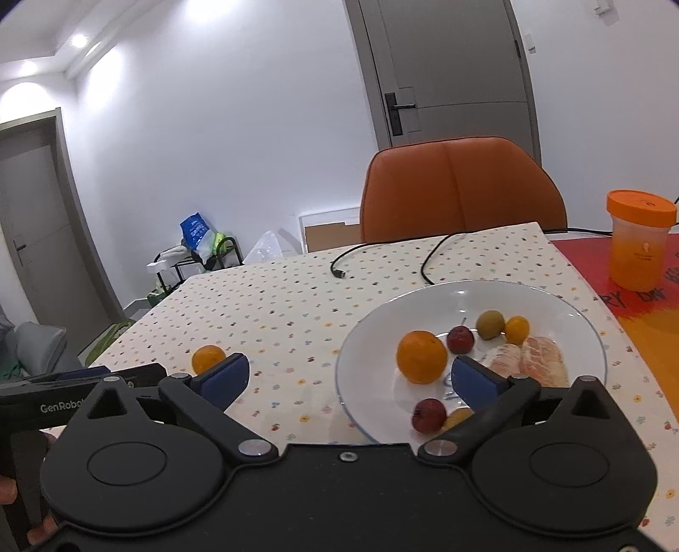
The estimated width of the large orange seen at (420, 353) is 3.9 centimetres.
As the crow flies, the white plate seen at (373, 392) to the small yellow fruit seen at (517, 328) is 13.5 centimetres.
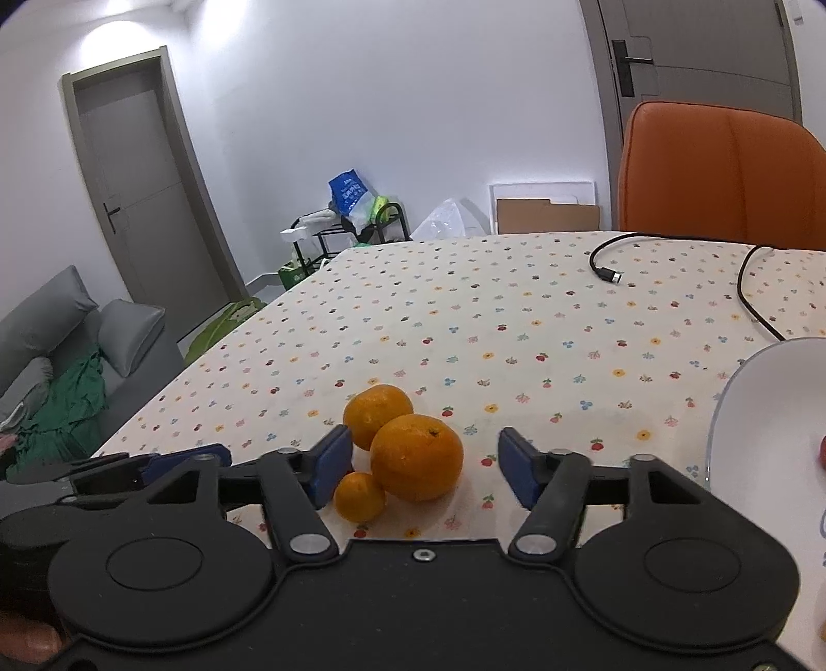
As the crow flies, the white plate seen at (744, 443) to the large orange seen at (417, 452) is 15.0 centimetres.
